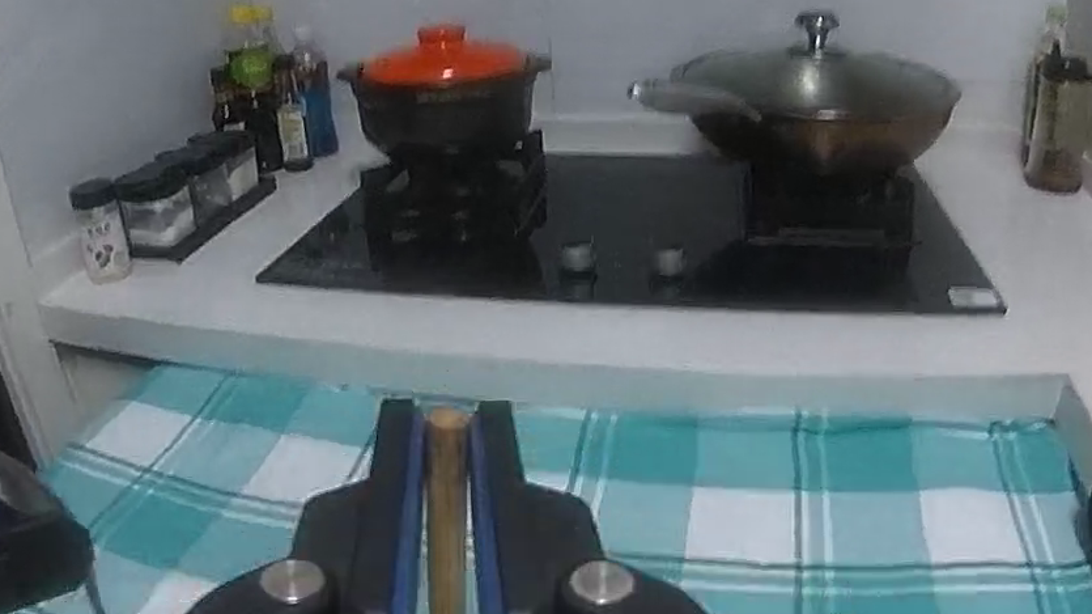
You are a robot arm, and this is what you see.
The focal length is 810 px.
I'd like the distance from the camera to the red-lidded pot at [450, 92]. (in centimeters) ~85.1cm.
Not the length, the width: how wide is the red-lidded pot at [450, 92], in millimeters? ~199mm.
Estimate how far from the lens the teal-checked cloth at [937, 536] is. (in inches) ~17.9in.
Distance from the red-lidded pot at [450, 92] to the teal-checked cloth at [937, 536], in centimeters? ~63.1cm.
